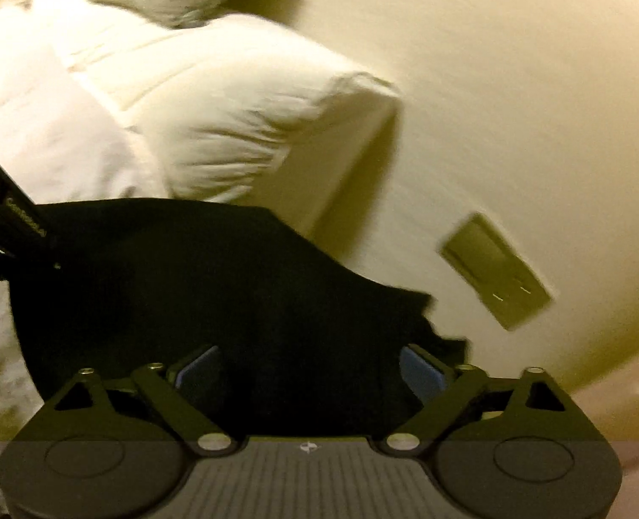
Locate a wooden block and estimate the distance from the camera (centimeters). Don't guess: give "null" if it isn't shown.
null

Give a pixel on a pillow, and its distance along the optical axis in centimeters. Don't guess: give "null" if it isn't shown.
[248, 116], 28.0 cm

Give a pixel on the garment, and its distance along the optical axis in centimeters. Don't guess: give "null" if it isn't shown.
[206, 295], 19.9 cm

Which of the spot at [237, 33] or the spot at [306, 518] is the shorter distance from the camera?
The spot at [306, 518]

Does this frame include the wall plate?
Yes

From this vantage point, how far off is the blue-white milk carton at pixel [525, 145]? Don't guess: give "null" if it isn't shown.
null

